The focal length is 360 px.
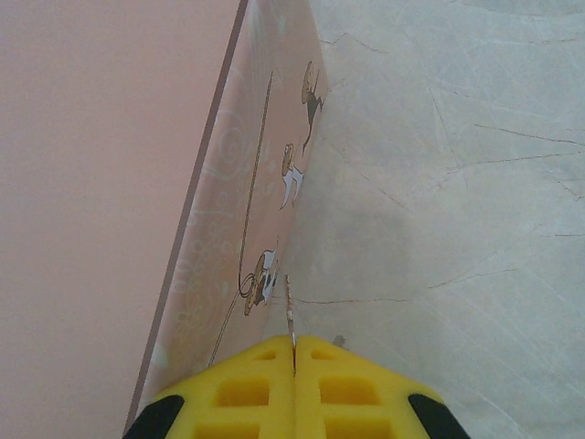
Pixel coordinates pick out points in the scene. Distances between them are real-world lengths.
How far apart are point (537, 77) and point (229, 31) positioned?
0.122 metres

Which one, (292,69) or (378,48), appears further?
(378,48)

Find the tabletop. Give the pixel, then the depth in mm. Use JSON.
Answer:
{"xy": [457, 183], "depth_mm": 134}

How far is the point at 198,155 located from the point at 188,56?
0.061 feet

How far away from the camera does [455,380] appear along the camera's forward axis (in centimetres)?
13.1

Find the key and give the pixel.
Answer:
(290,315)

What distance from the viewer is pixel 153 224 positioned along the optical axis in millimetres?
65

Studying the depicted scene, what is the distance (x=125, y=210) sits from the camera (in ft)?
0.219

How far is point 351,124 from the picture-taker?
143mm

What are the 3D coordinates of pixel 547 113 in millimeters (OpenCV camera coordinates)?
(93, -39, 128)

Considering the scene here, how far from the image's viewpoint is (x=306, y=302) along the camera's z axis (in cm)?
14.4

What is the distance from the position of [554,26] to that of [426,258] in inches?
3.76

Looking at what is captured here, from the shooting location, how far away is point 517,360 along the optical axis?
12.7cm

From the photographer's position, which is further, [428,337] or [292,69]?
[428,337]

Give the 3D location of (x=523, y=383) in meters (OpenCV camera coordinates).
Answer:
(0.084, 0.058, 0.126)

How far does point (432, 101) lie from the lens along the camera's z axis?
137 mm

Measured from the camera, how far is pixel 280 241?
131 millimetres

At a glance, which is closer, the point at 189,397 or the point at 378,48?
the point at 189,397
